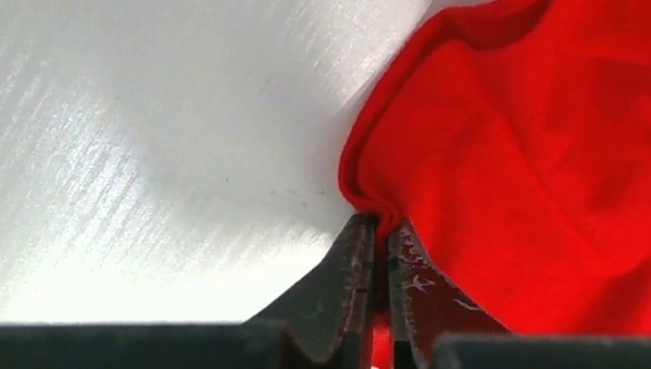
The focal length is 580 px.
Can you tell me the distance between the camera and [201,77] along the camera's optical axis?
0.121 metres

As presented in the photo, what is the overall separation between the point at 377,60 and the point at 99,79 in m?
0.057

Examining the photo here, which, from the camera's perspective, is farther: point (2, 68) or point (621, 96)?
point (621, 96)

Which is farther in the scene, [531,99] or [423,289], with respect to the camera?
[531,99]

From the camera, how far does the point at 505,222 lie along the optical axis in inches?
5.98

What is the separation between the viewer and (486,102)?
5.42 inches

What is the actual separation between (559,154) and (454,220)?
1.31 inches

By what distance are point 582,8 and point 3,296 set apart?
0.492 feet

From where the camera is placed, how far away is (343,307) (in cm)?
8.8

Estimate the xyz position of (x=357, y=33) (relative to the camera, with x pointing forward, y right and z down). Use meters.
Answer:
(0.123, 0.007, -0.032)

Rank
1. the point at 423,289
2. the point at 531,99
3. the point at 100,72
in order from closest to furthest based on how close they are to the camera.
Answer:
the point at 423,289
the point at 100,72
the point at 531,99

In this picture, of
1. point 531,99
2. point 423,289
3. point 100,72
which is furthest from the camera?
point 531,99

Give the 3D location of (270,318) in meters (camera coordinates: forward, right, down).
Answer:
(0.086, -0.008, 0.019)

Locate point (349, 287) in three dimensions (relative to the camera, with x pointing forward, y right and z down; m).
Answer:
(0.097, 0.004, 0.017)

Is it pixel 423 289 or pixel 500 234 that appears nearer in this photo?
pixel 423 289

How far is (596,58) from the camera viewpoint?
144 millimetres

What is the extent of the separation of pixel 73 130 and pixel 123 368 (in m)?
0.097

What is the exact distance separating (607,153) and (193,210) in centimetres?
10.9

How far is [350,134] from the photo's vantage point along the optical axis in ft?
0.447

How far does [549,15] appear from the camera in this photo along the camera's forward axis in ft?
0.428

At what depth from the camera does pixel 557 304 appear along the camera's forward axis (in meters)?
0.168

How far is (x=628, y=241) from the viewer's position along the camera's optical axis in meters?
0.159
